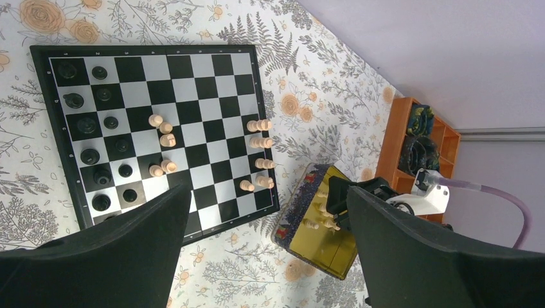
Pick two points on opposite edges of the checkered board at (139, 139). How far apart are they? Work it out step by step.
True size ≈ 24.3 cm
Opposite edges: (59, 152), (246, 122)
Size in the image = √((246 - 59)² + (152 - 122)²) = 189 px
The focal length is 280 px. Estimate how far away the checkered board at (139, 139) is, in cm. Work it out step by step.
Distance from the camera = focal length · true size / size in the image = 280 · 24.3 / 189 = 36.0 cm
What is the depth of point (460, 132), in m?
0.787
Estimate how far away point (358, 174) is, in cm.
61.7
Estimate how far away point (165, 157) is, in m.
0.377
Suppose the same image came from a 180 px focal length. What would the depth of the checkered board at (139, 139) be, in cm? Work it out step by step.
Distance from the camera = focal length · true size / size in the image = 180 · 24.3 / 189 = 23.1 cm
